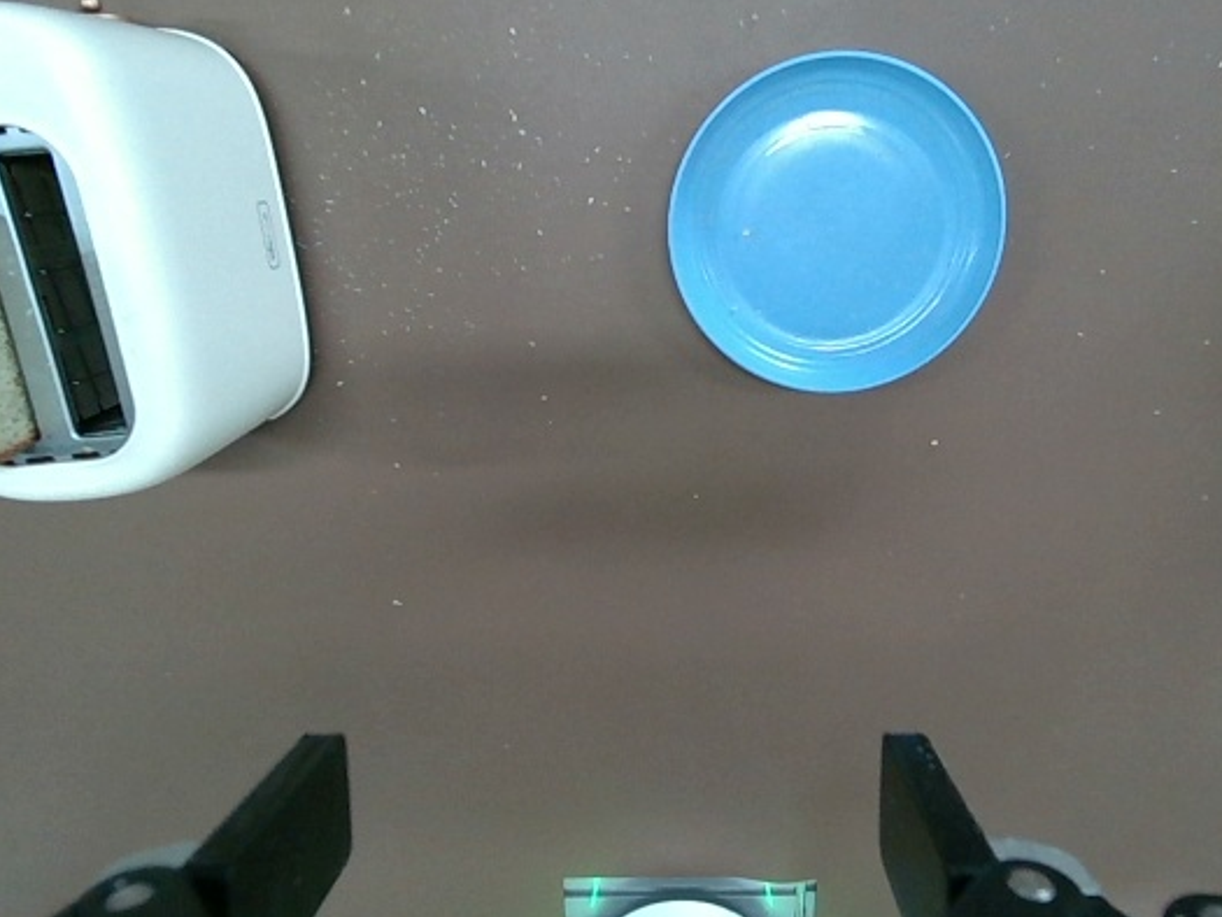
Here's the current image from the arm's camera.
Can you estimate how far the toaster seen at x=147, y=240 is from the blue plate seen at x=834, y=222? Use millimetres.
364 millimetres

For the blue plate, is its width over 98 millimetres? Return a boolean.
true

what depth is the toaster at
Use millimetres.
398 millimetres

